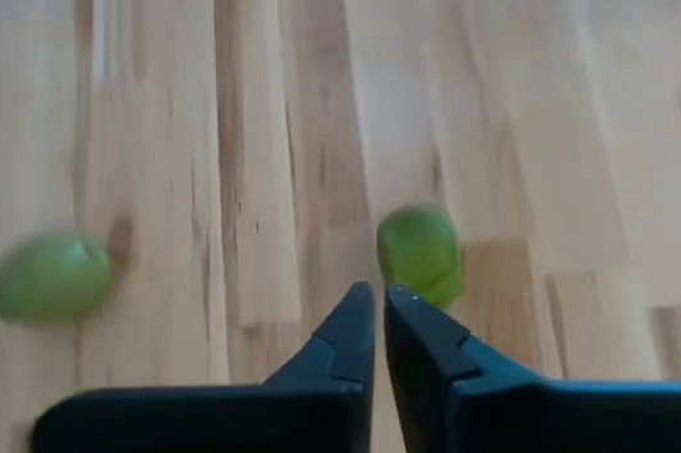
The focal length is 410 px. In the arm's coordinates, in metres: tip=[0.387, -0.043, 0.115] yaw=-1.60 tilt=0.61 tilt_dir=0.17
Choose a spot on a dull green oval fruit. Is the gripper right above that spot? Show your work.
Dull green oval fruit: pixel (51, 278)
Where the gripper would land: (394, 314)
Offset right in the image ≈ -0.173 m
Offset up in the image ≈ 0.016 m
Image right, in the arm's axes = (cos(yaw), sin(yaw)) = (cos(-1.60), sin(-1.60)) = (-0.029, -1.000)
Image up, in the arm's axes = (-sin(yaw), cos(yaw)) = (1.000, -0.029)
Move = offset right × image right + offset up × image up = -0.173 × (-0.029, -1.000) + 0.016 × (1.000, -0.029) = (0.021, 0.173) m
New position = tip + move = (0.387, -0.043) + (0.021, 0.173) = (0.408, 0.130) m
Length of the move = √(0.021² + 0.173²) = 0.174 m
Lined up (within 0.02 m)? 0.174 ≥ 0.02, so no
